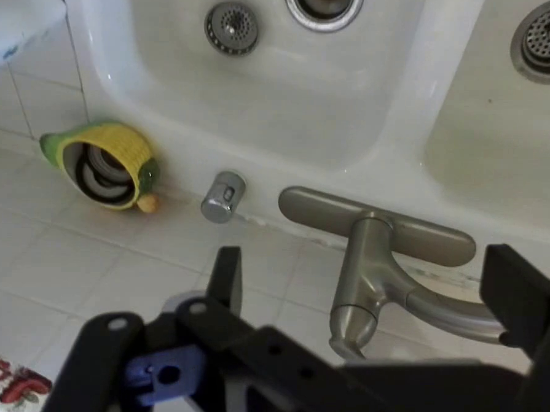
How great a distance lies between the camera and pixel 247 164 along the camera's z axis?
0.57 m

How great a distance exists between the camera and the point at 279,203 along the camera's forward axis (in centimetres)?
59.7

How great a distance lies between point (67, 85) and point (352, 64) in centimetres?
36.6

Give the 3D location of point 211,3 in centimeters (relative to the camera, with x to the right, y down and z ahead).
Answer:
(-7.3, -23.4, 52.1)

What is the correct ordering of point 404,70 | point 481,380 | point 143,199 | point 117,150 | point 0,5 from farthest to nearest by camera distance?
point 143,199 → point 117,150 → point 0,5 → point 404,70 → point 481,380

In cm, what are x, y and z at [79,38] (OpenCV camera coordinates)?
(-22.9, -19.7, 53.2)

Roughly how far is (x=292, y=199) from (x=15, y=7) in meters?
0.37

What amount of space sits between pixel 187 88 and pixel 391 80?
0.26 meters

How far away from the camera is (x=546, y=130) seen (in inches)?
18.63

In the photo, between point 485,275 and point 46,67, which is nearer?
point 485,275

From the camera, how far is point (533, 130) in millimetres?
477

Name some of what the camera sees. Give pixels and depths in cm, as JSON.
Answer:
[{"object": "sink", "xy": [440, 86], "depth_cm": 42.0}, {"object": "pot", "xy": [123, 143], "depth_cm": 56.4}]

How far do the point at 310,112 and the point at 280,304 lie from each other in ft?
0.78

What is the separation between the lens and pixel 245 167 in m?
0.58

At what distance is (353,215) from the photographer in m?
0.57

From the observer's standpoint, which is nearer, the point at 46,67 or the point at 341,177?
the point at 341,177

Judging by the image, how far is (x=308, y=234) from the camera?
62.7 centimetres

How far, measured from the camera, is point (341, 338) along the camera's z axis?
0.45 meters
